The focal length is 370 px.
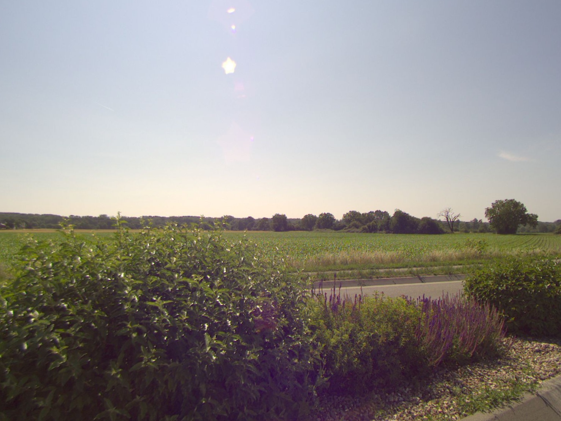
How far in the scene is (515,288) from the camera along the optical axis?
5.22 m

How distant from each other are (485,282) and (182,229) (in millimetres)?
4782

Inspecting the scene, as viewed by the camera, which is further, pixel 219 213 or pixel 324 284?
pixel 324 284

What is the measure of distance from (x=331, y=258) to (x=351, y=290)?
6.63 m

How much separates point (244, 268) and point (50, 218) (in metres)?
1.31

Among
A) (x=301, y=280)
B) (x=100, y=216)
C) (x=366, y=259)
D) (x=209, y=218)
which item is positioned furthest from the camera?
(x=366, y=259)

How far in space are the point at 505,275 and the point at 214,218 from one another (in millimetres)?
4641

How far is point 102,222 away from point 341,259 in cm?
1411

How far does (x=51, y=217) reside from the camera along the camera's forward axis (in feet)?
6.92

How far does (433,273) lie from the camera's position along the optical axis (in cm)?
1155

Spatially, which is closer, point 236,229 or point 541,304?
point 236,229

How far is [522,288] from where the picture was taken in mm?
5207

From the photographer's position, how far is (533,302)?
505cm

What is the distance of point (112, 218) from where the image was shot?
2.17m

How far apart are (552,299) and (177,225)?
16.5 feet

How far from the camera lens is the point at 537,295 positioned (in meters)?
5.07

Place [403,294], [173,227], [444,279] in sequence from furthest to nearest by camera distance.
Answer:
[444,279] > [403,294] > [173,227]

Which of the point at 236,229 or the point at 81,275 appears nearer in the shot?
the point at 236,229

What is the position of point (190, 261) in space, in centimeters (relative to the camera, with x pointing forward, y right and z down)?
(235, -57, 31)

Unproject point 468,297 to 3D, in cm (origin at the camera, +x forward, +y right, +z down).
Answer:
(506, 248, 110)

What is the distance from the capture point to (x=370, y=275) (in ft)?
35.4

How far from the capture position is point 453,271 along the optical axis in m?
12.0

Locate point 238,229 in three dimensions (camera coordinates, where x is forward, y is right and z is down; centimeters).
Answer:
(268, -30, 13)
